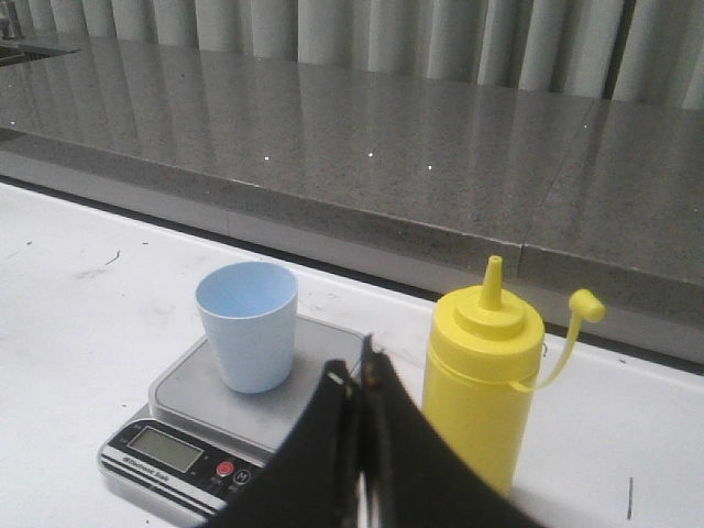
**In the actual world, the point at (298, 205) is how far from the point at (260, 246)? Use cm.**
Estimated: 10.5 cm.

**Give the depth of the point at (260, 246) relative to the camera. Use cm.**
Approximately 69.4 cm.

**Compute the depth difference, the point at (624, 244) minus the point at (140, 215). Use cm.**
Depth difference is -25.0 cm.

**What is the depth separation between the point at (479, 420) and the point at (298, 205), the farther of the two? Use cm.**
That's about 31.3 cm.

